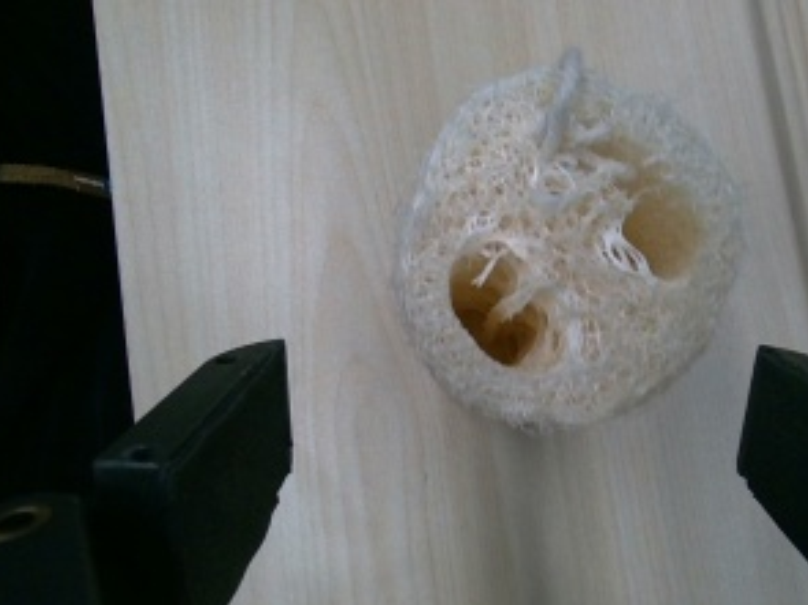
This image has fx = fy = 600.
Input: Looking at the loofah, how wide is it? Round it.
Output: 0.06 meters
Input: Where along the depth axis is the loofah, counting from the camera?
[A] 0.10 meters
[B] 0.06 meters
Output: [A]
